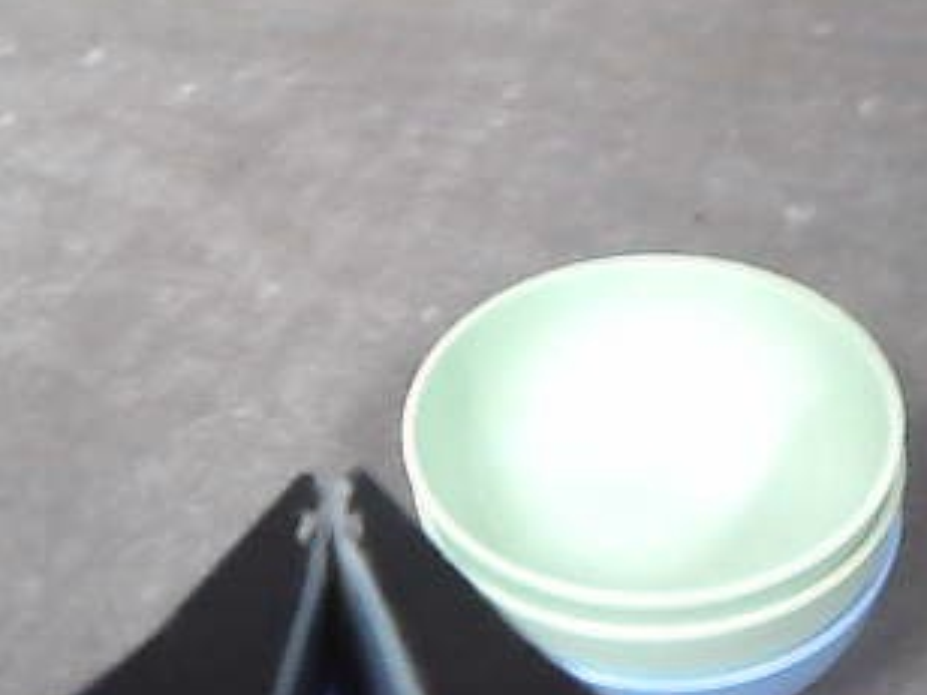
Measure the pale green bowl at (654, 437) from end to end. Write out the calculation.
True span: about 13.1 cm
Endpoints: (404, 445), (901, 445)
Span in the image = 901 - 404 = 497 px
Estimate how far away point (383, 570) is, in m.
0.107
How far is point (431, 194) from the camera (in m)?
0.621
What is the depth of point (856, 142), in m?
0.590
